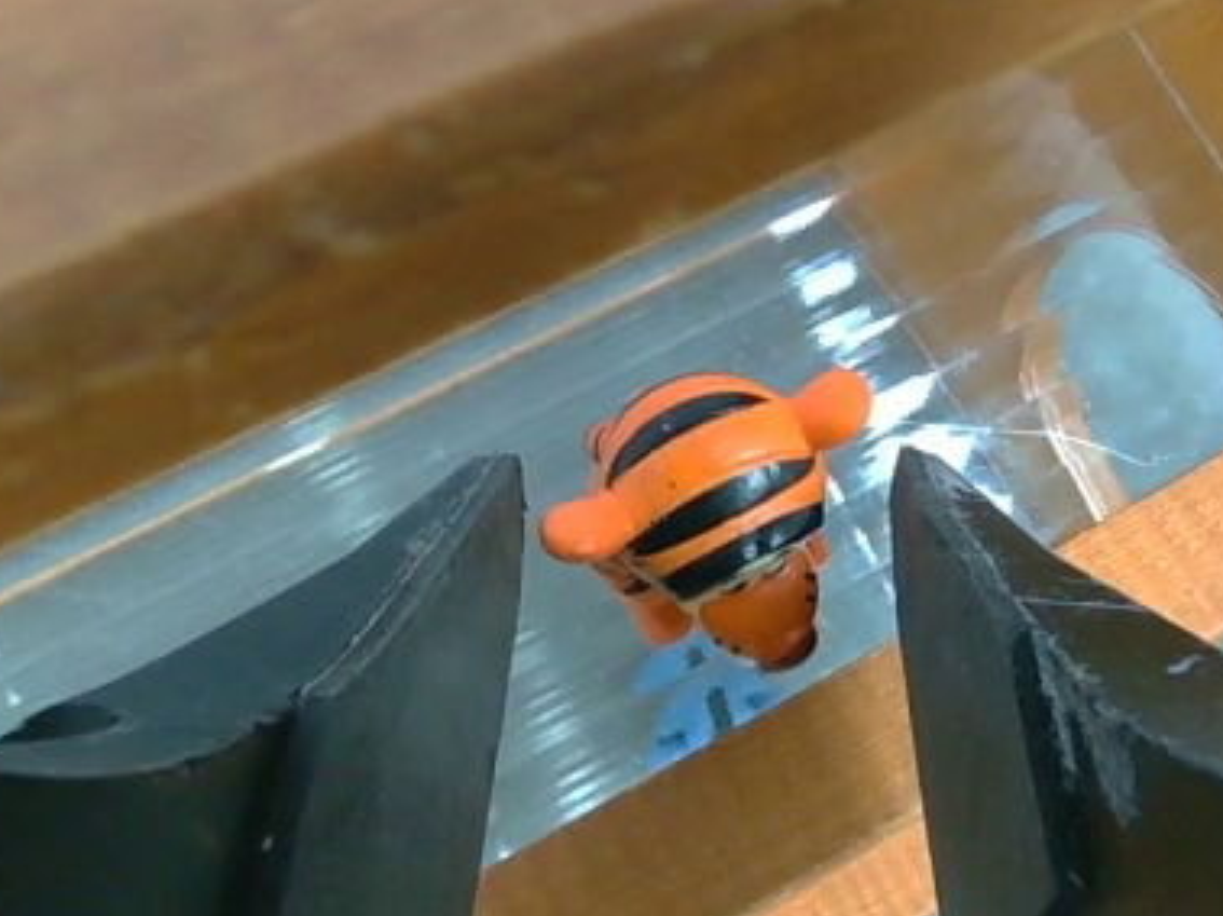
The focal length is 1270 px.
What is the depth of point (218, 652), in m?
0.089
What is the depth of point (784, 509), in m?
0.122
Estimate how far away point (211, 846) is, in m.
0.060
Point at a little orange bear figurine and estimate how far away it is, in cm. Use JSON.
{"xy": [700, 513], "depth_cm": 12.0}
